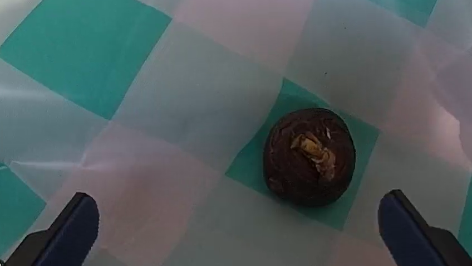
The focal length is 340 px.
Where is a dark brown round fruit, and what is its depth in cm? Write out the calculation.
Location: (309, 158)
Endpoints: (309, 109), (309, 206)
Size in the image = 206 − 109 = 97 px
Actual size ≈ 4.0 cm
Depth = focal length × actual size / size in the image = 340 × 4.0 / 97 = 14.0 cm
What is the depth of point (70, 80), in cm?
12.6
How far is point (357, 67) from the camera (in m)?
0.164
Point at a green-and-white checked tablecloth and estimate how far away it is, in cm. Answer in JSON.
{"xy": [85, 46], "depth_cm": 13.2}
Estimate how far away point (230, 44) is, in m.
0.162
